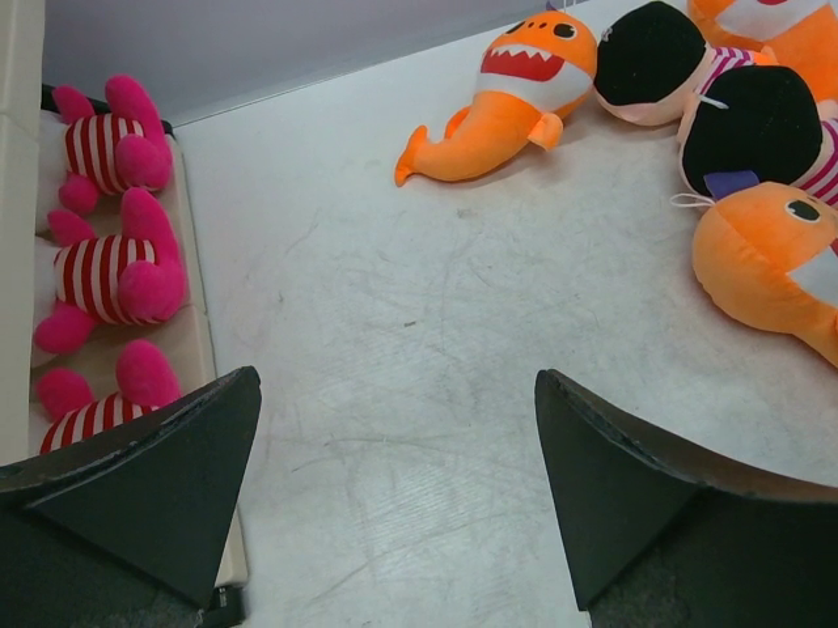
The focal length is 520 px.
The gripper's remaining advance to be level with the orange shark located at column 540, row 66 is 0.396 meters.
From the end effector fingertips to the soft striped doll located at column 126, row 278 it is 0.307 meters.
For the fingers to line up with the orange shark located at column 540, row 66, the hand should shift 0.112 meters right.
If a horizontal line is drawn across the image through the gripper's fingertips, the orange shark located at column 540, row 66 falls above it.
